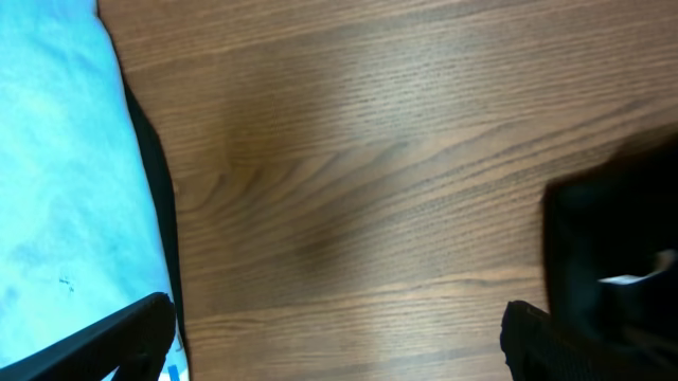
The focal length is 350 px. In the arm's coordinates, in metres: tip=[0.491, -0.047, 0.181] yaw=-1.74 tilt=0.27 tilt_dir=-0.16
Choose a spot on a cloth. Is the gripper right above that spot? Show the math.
Cloth: pixel (83, 265)
Where the gripper would land: (339, 190)
Offset right in the picture ≈ -0.203 m
Offset up in the picture ≈ -0.060 m
Picture right, in the arm's axes = (cos(yaw), sin(yaw)) = (cos(-1.74), sin(-1.74)) = (-0.168, -0.986)
Picture up, in the arm's axes = (-sin(yaw), cos(yaw)) = (0.986, -0.168)
Move = offset right × picture right + offset up × picture up = -0.203 × (-0.168, -0.986) + (-0.060) × (0.986, -0.168) = (-0.025, 0.210) m
New position = tip + move = (0.491, -0.047) + (-0.025, 0.210) = (0.466, 0.163) m
Length of the move = √((-0.025)² + 0.210²) = 0.211 m
Lined up (within 0.02 m)? 0.211 ≥ 0.02, so no
